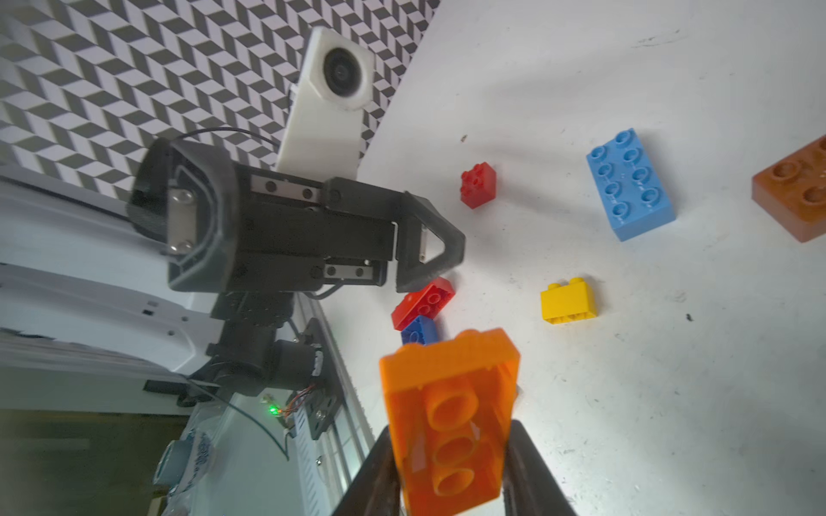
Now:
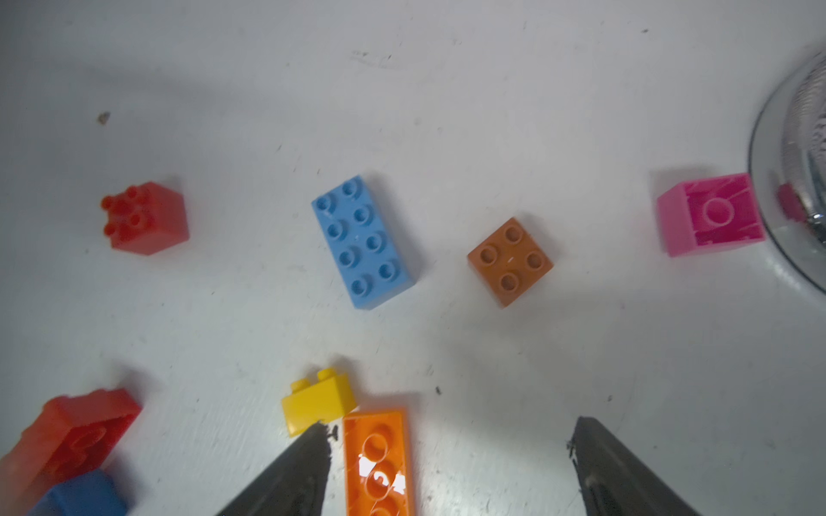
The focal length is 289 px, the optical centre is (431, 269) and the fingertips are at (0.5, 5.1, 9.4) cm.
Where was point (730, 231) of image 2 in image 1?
out of view
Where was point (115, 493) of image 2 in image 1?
[436, 335]
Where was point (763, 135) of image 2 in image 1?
out of view
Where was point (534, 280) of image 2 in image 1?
out of view
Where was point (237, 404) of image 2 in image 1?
[506, 299]
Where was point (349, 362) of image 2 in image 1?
[595, 281]
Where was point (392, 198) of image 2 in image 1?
[662, 148]
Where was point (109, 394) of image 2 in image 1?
[443, 279]
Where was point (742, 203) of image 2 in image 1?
out of view
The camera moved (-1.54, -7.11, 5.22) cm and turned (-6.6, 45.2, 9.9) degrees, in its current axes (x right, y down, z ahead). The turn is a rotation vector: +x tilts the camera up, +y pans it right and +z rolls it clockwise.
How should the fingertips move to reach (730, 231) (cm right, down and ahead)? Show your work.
In image 1: out of view, so can't triangulate
Depth ≈ 14.0 cm
Right of the camera = (x - centre x) × depth / focal length = (730 - 431) × 14.0 / 289 = 14.5 cm
Down from the camera = (y - centre y) × depth / focal length = (231 - 269) × 14.0 / 289 = -1.8 cm
From the fingertips = (right, down, depth) - fingertips = (14.5, -1.8, 14.0) - (0.5, 5.1, 9.4) = (14.0, -6.9, 4.6) cm
Would the fingertips close on that exact spot? no
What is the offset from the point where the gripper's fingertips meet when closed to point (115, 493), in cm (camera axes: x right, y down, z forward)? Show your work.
In image 1: (436, 335)
Lens distortion: small
With the camera's turn undone = (436, 335) rotated by (6.6, -45.2, -9.9) degrees = (170, 339)
Shift in y = 339 - 493 = -154 px
Pixels from centre = 339 - 269 = 70 px
Depth = (focal length × move down - pixels from centre × move ahead) / shift = (289 × (-7.11) - 70 × 5.22) / (-154) = (-2054.79 - 365.4) / (-154) = -2420.19 / (-154) = 15.7 cm
Right of the camera ≈ -17.3 cm
Down from the camera ≈ 11.4 cm
From the fingertips = (right, down, depth) - fingertips = (-17.3, 11.4, 15.7) - (0.5, 5.1, 9.4) = (-17.8, 6.3, 6.3) cm
Would the fingertips close on that exact spot? no
